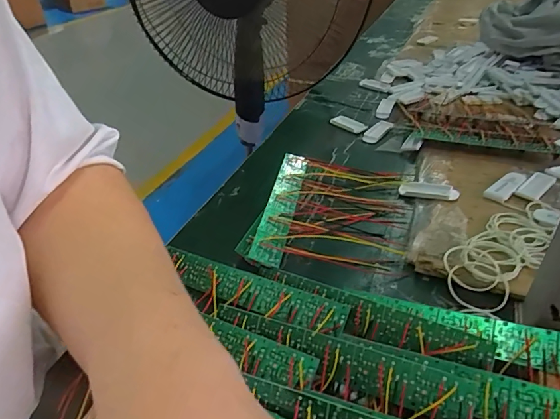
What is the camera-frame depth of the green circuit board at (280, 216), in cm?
41.2
